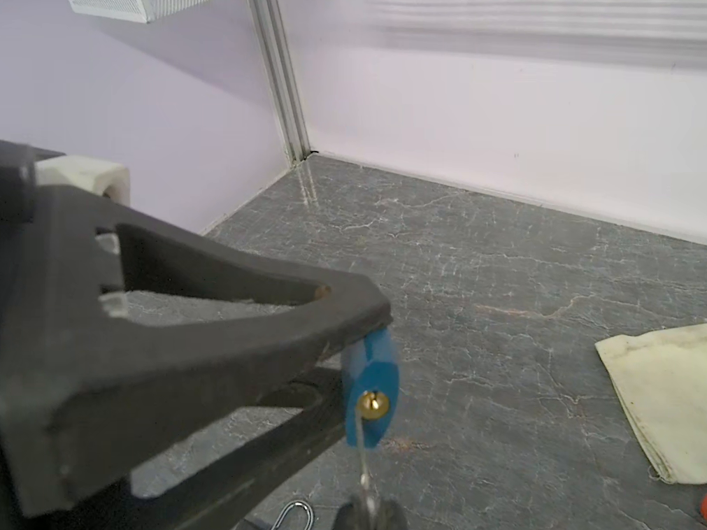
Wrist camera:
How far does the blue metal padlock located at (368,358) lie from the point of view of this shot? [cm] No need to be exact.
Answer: Approximately 11 cm.
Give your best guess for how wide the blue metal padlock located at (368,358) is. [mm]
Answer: I'd put it at 13 mm.
